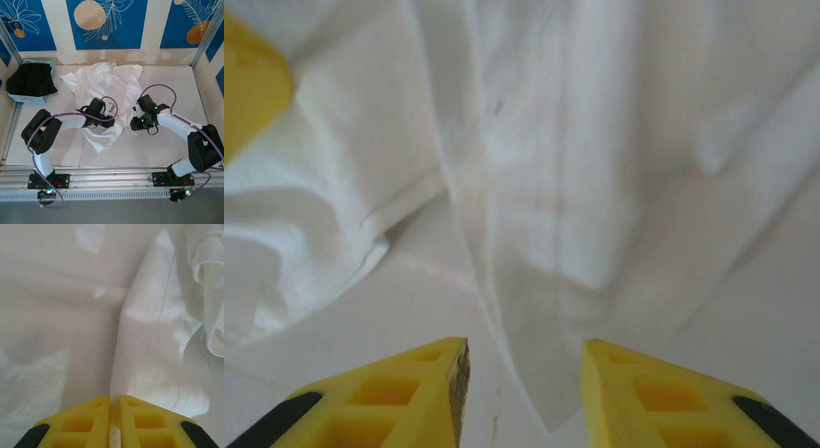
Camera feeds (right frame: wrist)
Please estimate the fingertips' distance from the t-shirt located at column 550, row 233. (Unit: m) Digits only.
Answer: 0.052
